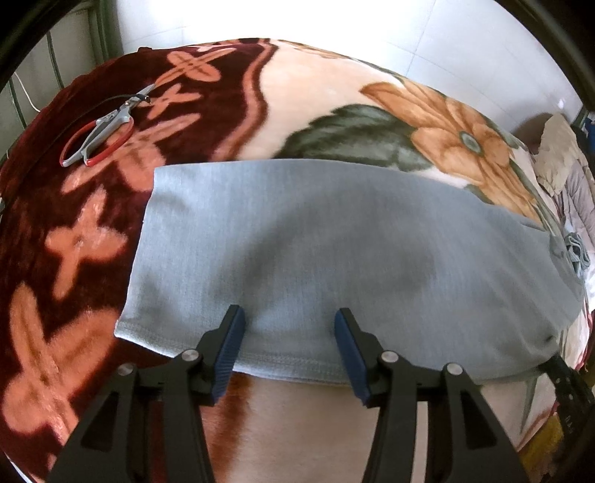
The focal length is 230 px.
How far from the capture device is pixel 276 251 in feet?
0.448

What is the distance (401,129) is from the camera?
27.8 centimetres

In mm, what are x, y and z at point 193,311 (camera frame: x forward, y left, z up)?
(116, 53, -32)

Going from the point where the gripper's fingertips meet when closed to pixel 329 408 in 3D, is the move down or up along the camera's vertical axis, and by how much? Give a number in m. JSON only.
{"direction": "down", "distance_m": 0.046}

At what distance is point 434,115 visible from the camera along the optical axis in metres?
0.327

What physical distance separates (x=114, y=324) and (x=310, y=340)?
0.389 feet

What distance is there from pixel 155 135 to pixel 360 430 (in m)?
0.313

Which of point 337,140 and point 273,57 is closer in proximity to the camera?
point 337,140

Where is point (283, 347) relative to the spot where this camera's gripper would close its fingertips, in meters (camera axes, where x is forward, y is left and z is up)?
(-0.020, 0.002, -0.013)

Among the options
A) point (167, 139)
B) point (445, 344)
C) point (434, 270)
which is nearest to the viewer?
point (445, 344)

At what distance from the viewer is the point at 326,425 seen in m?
0.093

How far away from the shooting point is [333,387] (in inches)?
4.08

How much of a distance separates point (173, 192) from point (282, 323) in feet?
0.398

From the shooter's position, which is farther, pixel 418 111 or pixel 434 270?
pixel 418 111

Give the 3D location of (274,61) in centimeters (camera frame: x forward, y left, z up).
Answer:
(29.7, 2.4, 34.0)

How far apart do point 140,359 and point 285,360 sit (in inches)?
3.23

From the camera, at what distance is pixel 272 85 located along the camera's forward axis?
0.273 metres

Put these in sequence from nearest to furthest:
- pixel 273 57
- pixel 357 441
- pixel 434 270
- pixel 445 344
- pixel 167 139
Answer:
pixel 357 441
pixel 445 344
pixel 434 270
pixel 167 139
pixel 273 57

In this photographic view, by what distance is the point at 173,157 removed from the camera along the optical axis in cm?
18.0

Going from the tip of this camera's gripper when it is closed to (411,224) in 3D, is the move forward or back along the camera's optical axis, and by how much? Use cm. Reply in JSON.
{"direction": "forward", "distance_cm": 2.1}

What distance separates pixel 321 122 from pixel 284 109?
0.166 ft

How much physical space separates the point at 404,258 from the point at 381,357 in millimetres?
87

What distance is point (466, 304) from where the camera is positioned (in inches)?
4.98

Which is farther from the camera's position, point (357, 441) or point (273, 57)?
point (273, 57)

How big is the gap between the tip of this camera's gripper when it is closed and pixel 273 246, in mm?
41

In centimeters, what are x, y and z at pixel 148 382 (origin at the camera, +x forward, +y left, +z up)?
(6.2, 5.1, -4.7)

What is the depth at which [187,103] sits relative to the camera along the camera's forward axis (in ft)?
0.774
